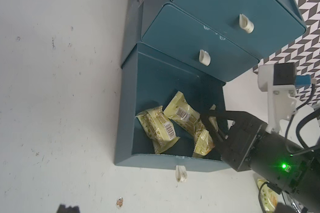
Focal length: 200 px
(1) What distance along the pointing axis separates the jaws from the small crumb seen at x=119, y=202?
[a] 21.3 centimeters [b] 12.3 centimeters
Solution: [b]
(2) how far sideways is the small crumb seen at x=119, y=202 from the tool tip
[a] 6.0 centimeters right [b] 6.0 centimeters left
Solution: [b]
